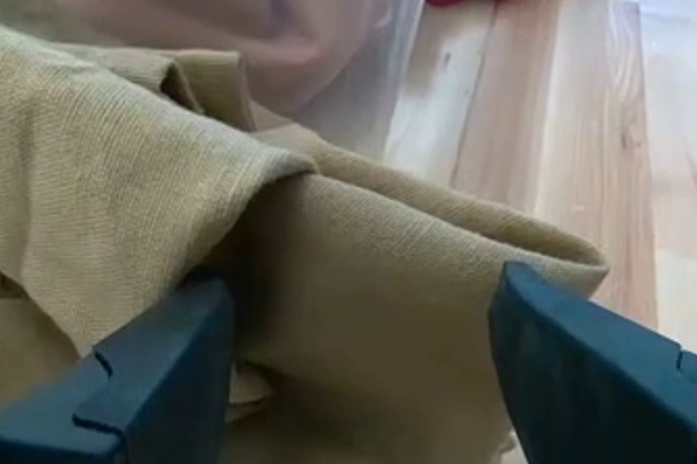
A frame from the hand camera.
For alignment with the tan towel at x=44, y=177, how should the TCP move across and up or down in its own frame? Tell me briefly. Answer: Approximately 5.5 cm left and 1.5 cm up.
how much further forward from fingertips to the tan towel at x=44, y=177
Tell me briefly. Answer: The tan towel at x=44, y=177 is 1.6 cm ahead.
